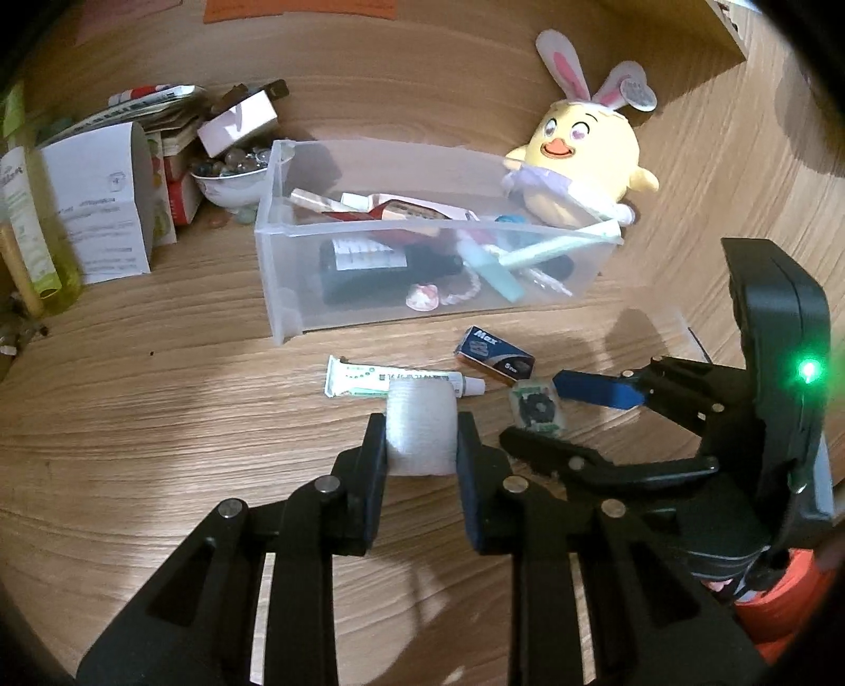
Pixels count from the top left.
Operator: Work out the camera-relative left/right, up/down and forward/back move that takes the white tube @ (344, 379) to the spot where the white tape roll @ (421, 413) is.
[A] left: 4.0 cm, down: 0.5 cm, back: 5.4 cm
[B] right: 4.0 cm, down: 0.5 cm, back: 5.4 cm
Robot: B
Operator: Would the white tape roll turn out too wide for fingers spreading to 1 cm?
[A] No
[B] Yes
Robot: B
